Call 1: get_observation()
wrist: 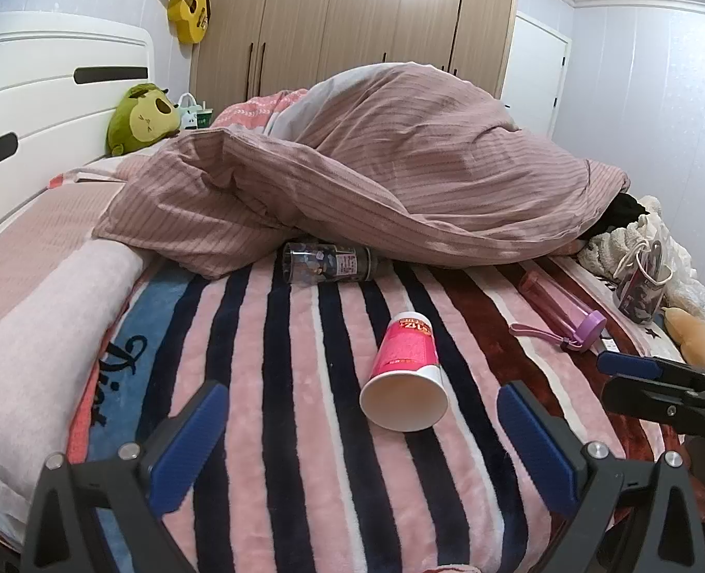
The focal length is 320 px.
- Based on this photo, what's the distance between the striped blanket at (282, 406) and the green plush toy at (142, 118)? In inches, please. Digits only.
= 41.1
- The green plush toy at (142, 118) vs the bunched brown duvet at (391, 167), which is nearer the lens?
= bunched brown duvet
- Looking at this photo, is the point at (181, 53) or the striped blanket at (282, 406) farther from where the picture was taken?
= point at (181, 53)
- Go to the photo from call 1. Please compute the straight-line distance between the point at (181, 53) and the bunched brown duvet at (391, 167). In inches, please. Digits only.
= 72.8
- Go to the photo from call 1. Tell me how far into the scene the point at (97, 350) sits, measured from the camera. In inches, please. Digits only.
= 10.4
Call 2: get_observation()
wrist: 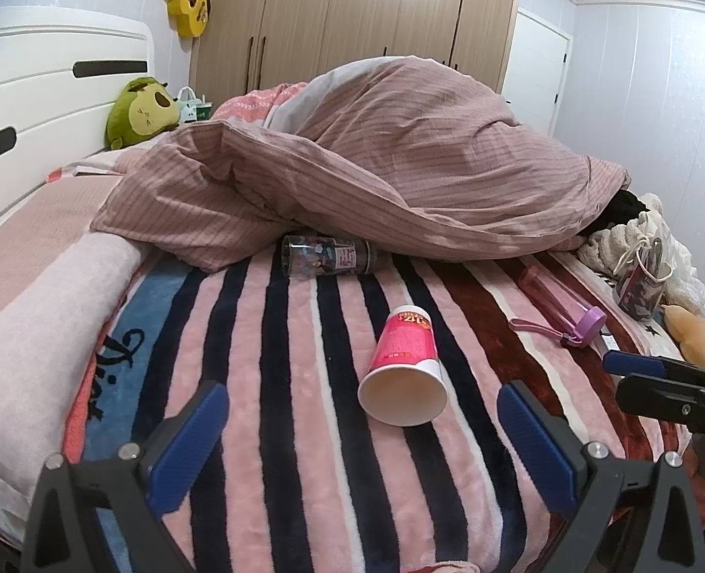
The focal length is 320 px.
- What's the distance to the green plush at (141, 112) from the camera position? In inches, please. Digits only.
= 30.1
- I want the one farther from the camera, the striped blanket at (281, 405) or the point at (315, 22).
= point at (315, 22)
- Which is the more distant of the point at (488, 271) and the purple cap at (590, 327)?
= point at (488, 271)
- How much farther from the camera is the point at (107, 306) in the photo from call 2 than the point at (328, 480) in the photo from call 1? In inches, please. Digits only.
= 2.2
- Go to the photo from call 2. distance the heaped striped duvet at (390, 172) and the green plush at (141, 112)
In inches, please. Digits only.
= 34.9
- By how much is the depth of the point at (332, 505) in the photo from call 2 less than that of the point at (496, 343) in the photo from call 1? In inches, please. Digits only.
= 7.6
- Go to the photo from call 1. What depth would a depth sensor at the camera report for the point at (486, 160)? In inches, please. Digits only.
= 19.9
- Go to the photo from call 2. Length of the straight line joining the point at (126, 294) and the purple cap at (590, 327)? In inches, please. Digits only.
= 26.9
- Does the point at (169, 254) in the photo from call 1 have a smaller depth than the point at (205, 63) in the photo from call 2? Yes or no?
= Yes
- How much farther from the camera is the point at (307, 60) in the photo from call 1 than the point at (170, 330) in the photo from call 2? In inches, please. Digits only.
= 51.7
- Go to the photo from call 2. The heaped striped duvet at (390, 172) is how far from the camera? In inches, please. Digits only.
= 21.0
